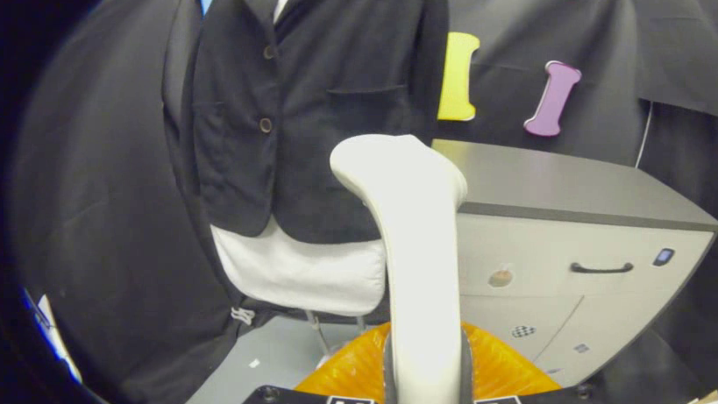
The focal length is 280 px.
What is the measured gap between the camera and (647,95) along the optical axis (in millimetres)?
465

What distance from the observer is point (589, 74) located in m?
0.531

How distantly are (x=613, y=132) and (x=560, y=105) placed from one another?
218 mm

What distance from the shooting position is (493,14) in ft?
1.776

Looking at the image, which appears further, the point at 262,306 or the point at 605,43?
the point at 262,306

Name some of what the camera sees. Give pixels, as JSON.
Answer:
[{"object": "dark jacket", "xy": [310, 83]}, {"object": "grey-topped cabinet", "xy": [565, 242]}, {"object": "white garment steamer", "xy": [411, 242]}, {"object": "dark drawer handle", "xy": [601, 269]}]

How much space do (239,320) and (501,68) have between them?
133.4cm

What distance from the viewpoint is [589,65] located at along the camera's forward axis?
51.7 centimetres

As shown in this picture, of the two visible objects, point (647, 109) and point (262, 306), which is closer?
point (647, 109)

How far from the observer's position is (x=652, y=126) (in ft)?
1.632

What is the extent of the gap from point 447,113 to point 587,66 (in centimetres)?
47.8

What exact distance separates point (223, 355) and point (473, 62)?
1.359 metres

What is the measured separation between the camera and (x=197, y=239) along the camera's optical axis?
0.880 metres

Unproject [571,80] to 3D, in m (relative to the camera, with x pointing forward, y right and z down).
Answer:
(0.562, 0.570, -0.422)

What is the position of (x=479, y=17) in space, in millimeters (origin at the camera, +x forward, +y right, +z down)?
(559, 281, -596)

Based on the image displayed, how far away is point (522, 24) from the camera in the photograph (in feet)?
1.736

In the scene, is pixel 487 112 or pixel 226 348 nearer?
pixel 487 112

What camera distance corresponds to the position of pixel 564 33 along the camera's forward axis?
49.5cm
